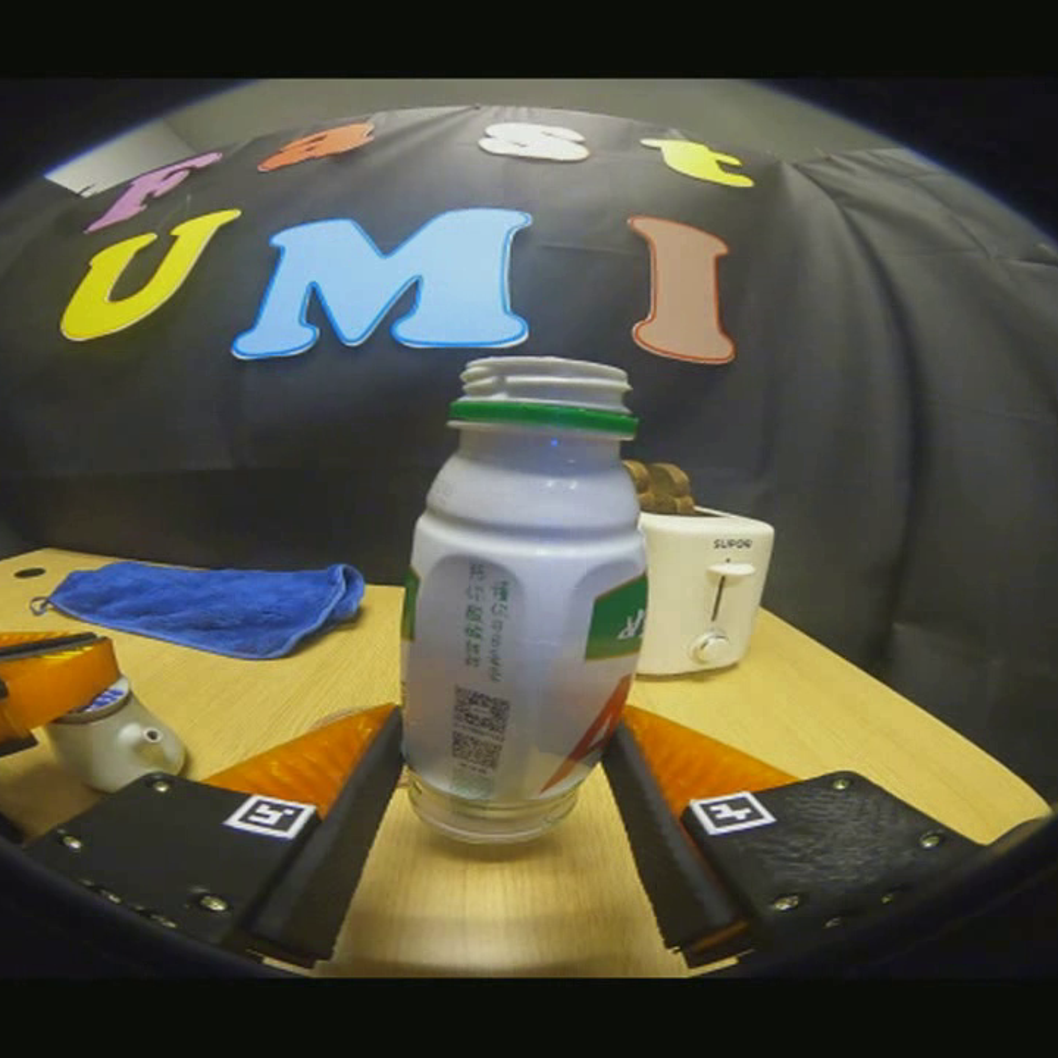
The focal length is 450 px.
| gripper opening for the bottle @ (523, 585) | 55mm. |
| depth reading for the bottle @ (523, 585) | 87mm. |
